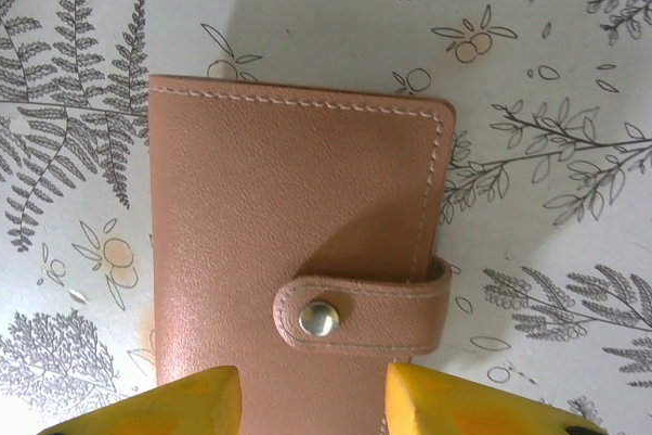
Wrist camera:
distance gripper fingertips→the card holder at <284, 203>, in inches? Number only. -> 1.6
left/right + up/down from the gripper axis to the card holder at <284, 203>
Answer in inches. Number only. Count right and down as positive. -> -0.3, -1.3
